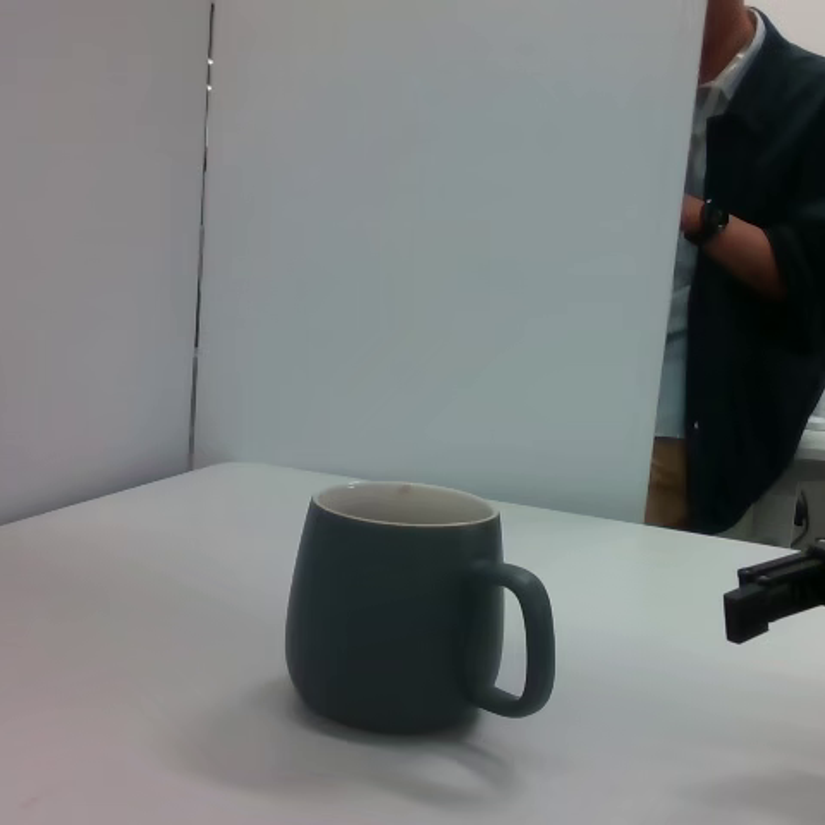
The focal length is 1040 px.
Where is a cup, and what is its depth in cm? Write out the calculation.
Position in the image: (394, 628)
Edge pixels: (289, 608), (550, 608)
Size in pixels = 550 - 289 = 261 px
Real size ~ 11.1 cm
Depth = focal length * real size / size in pixels = 1040 * 11.1 / 261 = 44.2 cm
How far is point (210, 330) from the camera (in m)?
0.920
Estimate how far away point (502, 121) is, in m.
0.845
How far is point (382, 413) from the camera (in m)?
0.893
